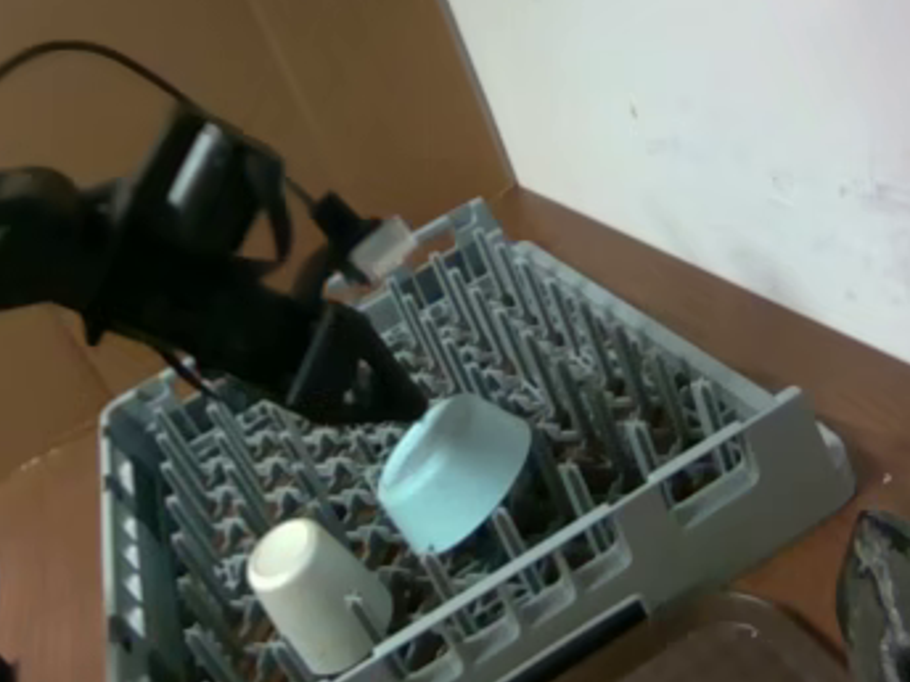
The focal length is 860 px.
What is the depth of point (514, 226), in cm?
110.0
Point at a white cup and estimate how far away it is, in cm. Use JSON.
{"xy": [310, 574], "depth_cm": 54.6}
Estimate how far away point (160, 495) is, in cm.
80.7
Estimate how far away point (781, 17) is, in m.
0.582
